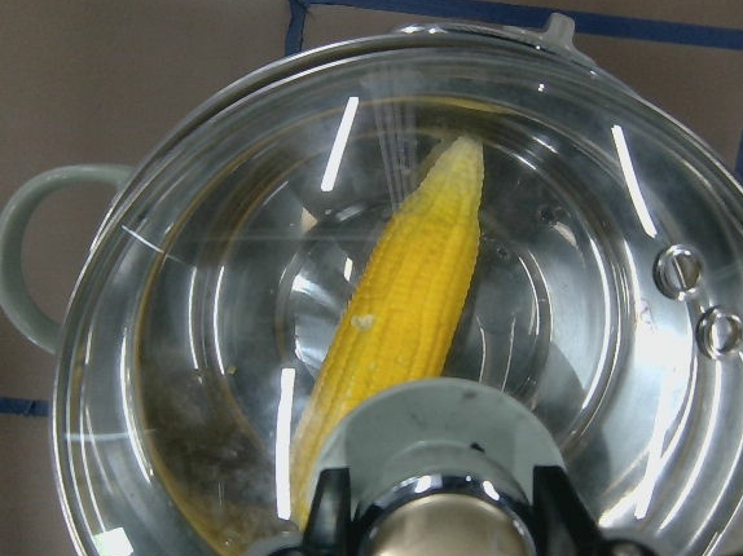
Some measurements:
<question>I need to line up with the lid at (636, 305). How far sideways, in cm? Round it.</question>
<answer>That's 9 centimetres right.</answer>
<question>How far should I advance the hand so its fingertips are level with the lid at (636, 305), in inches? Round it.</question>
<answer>The lid at (636, 305): 4 inches.</answer>
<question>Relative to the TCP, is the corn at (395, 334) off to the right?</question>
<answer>No</answer>
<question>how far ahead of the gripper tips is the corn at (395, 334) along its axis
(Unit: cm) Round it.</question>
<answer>Approx. 8 centimetres.</answer>
